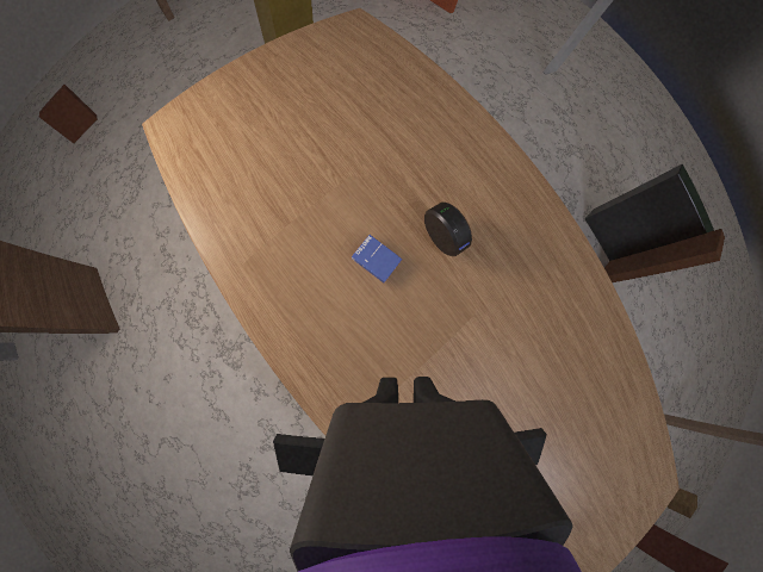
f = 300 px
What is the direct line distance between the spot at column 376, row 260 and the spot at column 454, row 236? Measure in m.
0.129
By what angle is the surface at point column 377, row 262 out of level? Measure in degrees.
0
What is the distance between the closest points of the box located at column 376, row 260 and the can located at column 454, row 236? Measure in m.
0.065
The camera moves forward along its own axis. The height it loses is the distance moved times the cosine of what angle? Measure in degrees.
9
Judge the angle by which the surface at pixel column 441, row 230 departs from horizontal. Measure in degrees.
89
